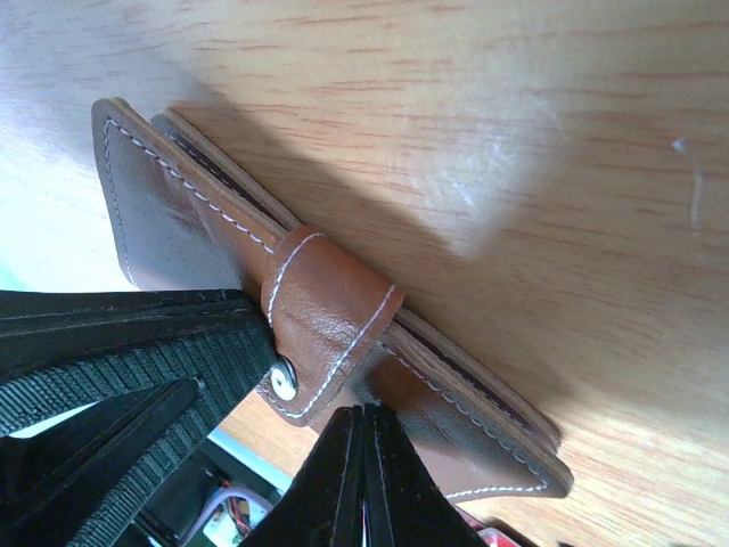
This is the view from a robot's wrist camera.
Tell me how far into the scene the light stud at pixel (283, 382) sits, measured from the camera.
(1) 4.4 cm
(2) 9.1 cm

2

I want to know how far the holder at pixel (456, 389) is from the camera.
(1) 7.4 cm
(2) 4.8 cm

1

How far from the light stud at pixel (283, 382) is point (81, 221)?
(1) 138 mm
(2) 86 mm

1

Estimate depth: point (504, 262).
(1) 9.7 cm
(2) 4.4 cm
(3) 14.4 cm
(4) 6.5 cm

4

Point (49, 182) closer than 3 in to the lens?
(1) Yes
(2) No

2

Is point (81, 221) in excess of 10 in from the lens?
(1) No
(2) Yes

1

